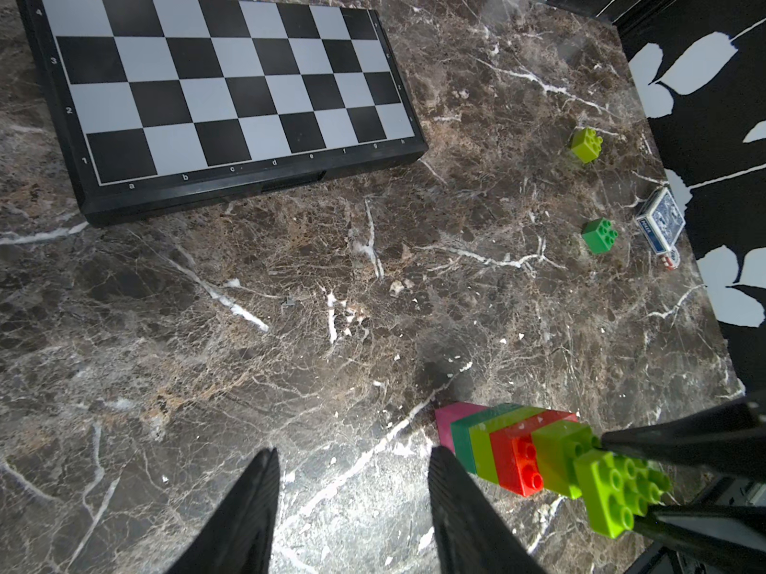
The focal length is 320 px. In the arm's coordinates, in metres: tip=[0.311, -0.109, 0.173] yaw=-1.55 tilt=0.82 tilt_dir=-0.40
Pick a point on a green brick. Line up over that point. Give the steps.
Green brick: pixel (479, 433)
Spot straight below the gripper: (262, 408)
Offset right in the picture ≈ 0.141 m
Offset up in the picture ≈ -0.016 m
Picture right, in the arm's axes = (cos(yaw), sin(yaw)) = (cos(-1.55), sin(-1.55)) = (0.021, -1.000)
Picture up, in the arm's axes = (-sin(yaw), cos(yaw)) = (1.000, 0.021)
Move = offset right × picture right + offset up × picture up = 0.141 × (0.021, -1.000) + (-0.016) × (1.000, 0.021) = (-0.013, -0.141) m
Goal = tip + move = (0.311, -0.109) + (-0.013, -0.141) = (0.298, -0.250) m
Length of the move = √((-0.013)² + (-0.141)²) = 0.142 m
Already lined up (within 0.02 m)? 0.142 ≥ 0.02, so no
